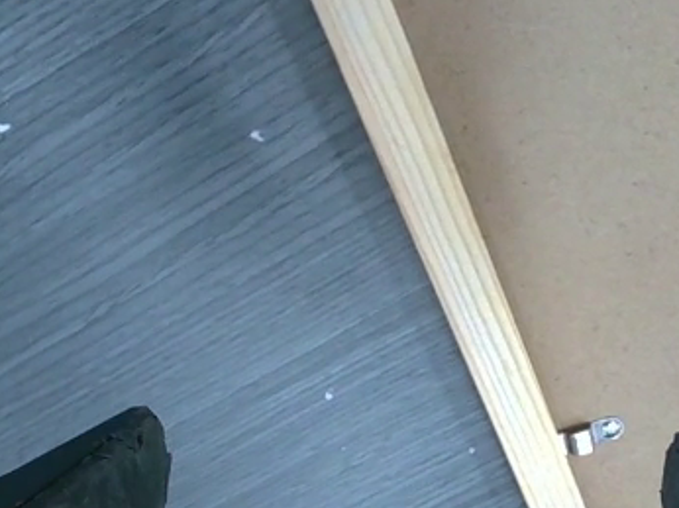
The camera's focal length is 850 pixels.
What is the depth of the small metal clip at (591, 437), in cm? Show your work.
Real size ~ 1.9 cm
Endpoints: (565, 446), (625, 426)
Size in pixels = sqrt((625 - 565)**2 + (446 - 426)**2) = 63 px
Distance = focal length * real size / size in pixels = 850 * 1.9 / 63 = 25.6 cm
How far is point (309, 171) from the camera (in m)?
0.202
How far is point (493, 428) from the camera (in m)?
0.244
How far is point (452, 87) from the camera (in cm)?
19.6
